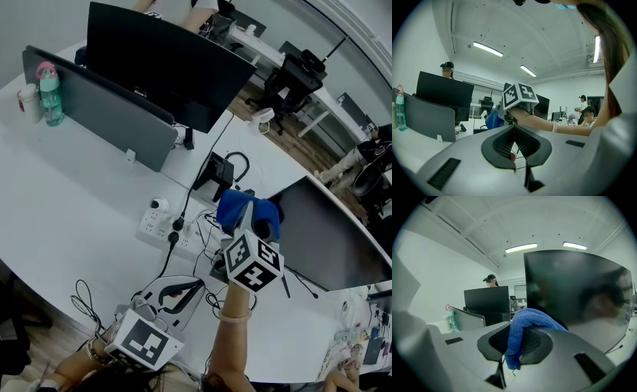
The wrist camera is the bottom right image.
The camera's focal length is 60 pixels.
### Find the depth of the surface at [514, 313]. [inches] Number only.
95.7

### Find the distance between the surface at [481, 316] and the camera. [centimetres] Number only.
34.8

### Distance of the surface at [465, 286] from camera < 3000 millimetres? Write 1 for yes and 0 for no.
1

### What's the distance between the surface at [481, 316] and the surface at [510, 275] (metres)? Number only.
3.189

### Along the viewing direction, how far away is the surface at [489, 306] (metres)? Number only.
0.511

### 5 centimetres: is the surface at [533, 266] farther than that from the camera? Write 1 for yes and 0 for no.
1

